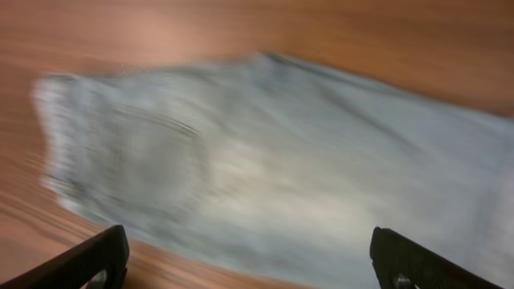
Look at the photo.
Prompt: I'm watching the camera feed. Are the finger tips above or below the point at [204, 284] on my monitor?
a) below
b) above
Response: b

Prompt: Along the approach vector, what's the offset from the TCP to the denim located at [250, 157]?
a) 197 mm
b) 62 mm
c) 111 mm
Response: a

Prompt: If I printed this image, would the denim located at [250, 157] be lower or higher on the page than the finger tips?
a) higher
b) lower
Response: a

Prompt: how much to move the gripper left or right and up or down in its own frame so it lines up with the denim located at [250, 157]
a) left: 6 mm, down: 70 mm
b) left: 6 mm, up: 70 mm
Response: a

